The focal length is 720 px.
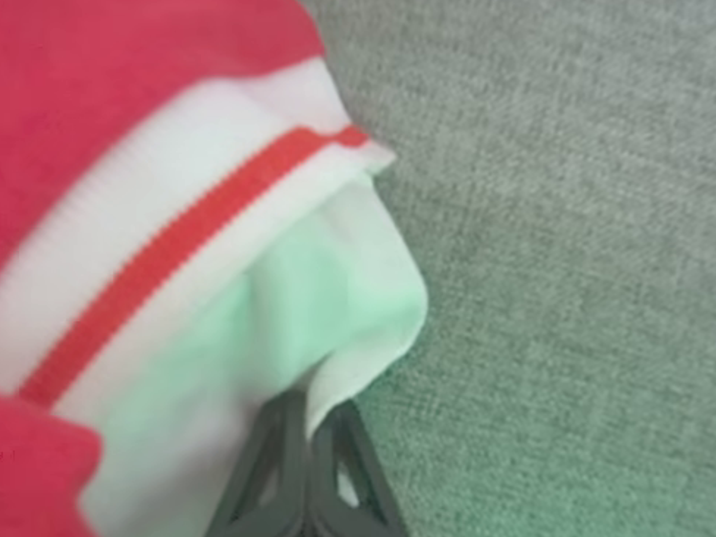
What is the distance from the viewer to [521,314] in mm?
119

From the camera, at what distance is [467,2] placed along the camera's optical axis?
122 millimetres

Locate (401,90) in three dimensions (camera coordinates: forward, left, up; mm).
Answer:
(118, -6, 28)

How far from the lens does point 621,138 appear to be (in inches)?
4.97

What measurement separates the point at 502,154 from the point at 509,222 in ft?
0.036

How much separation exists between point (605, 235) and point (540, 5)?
0.040m

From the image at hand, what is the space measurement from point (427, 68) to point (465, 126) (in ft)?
0.037

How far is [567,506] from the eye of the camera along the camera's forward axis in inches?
4.68

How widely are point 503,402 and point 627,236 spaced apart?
3.5cm

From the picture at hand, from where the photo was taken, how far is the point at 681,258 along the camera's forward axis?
127mm

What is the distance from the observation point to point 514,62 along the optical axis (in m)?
0.123

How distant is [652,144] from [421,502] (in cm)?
7.1

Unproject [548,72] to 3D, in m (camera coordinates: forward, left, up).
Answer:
(0.124, -0.031, 0.032)

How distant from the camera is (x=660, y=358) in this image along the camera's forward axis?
0.124 metres

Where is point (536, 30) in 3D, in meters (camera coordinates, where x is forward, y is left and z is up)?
(0.125, -0.029, 0.040)

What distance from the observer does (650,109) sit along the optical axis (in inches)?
5.05

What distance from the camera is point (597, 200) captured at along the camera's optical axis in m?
0.124
